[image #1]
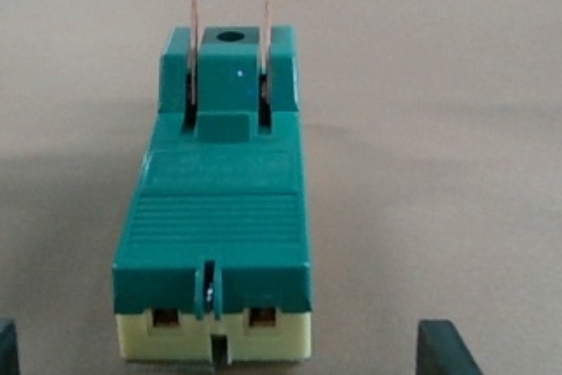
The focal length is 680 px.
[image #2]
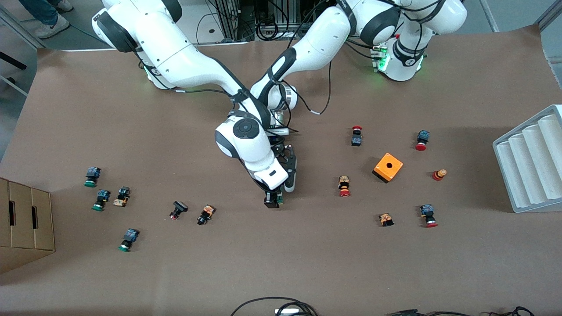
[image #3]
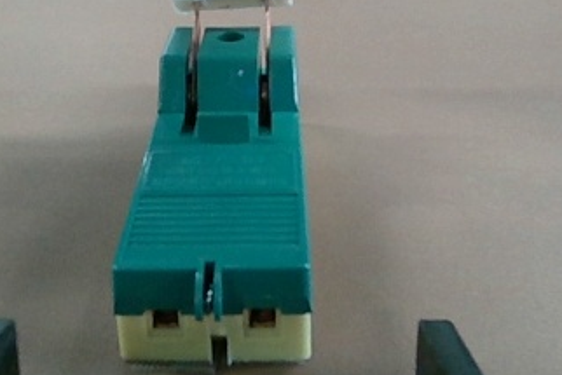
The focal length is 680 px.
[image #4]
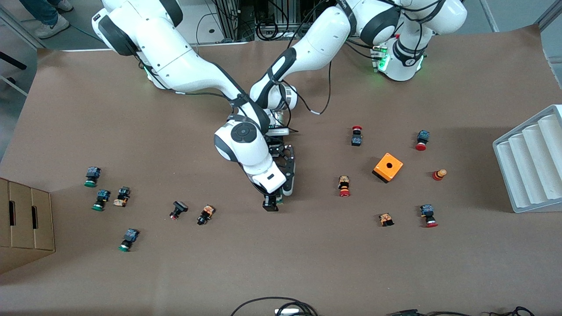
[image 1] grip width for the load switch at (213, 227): 4.2 cm.
